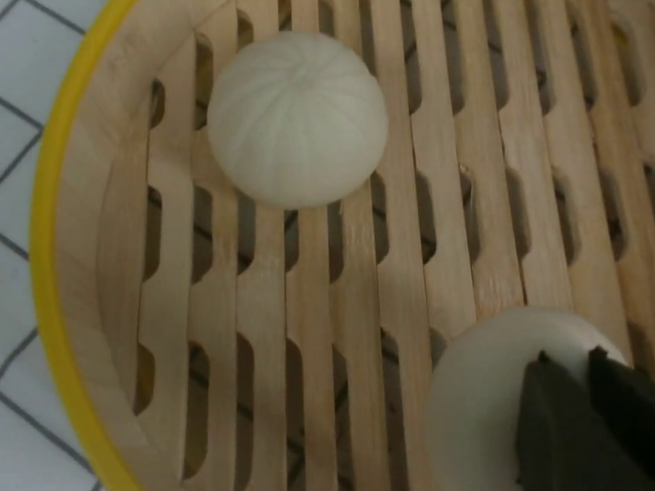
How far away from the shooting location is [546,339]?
11.3cm

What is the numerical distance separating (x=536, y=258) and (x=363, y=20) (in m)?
0.104

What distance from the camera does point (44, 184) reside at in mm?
169

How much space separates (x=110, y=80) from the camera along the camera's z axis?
0.624ft

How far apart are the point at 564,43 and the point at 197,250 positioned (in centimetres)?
14.7

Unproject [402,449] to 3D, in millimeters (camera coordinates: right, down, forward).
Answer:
(21, 58, 178)

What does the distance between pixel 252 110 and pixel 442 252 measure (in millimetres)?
72

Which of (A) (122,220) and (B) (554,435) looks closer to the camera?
(B) (554,435)

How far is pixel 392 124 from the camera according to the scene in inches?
8.37

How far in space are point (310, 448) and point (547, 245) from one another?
9.4 centimetres

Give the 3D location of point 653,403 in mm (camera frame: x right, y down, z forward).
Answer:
(46, 23, 90)

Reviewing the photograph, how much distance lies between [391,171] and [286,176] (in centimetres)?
4.4

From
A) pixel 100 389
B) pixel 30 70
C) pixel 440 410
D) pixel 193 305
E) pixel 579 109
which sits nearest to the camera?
pixel 440 410

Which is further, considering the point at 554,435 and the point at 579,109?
the point at 579,109

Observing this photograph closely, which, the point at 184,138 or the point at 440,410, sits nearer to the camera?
the point at 440,410

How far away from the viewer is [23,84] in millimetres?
259

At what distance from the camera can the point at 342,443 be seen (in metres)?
0.180

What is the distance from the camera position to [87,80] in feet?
0.593

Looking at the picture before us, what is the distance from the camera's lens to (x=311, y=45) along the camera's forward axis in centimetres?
18.6

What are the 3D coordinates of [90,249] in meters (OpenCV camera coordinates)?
(-0.070, 0.001, 0.185)

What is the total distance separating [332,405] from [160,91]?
120mm

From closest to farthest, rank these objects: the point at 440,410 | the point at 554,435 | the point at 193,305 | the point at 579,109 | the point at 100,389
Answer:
the point at 554,435 < the point at 440,410 < the point at 100,389 < the point at 193,305 < the point at 579,109

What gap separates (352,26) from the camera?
0.736 ft
